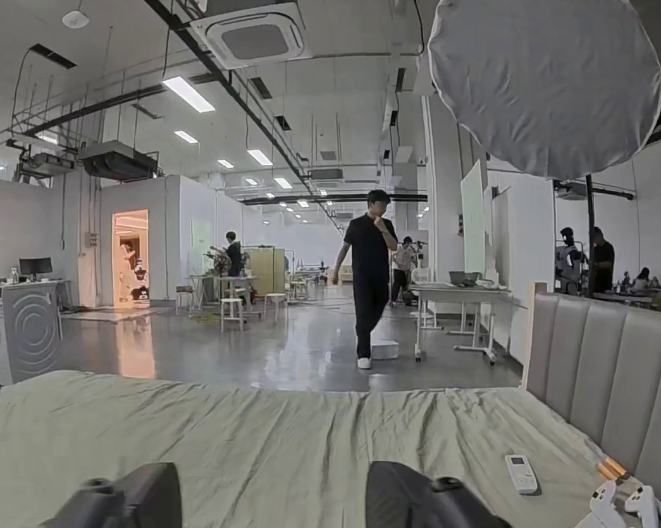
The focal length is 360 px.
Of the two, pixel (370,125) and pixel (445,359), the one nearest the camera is pixel (445,359).
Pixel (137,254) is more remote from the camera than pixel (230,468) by 22.3 feet.
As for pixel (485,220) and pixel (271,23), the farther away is pixel (485,220).
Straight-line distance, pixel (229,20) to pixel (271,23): 1.3 feet.
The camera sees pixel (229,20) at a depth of 9.4 feet.
